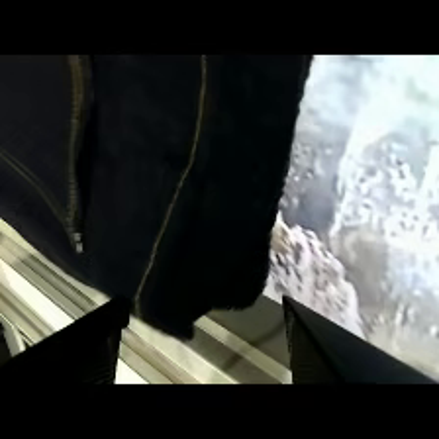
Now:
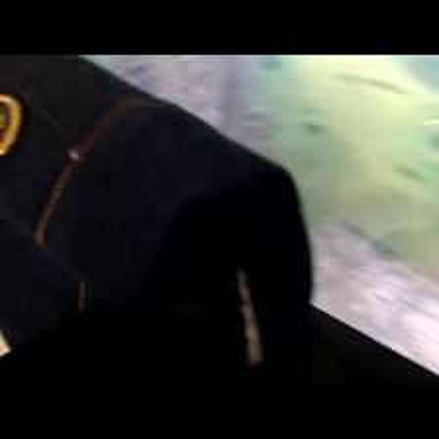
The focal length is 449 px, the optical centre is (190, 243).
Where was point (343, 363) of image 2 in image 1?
on the gripper
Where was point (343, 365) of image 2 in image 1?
on the gripper
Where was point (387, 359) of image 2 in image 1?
on the gripper
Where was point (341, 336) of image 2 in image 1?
on the gripper
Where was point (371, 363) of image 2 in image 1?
on the gripper
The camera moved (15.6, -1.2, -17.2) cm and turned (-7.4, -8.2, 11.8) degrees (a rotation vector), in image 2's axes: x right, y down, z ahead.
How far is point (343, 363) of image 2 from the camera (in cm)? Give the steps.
Match in image 1: it moves with the camera, so can't triangulate
Depth: about 12.3 cm
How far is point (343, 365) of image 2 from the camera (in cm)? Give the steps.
Match in image 1: it moves with the camera, so can't triangulate
Depth: about 12.3 cm
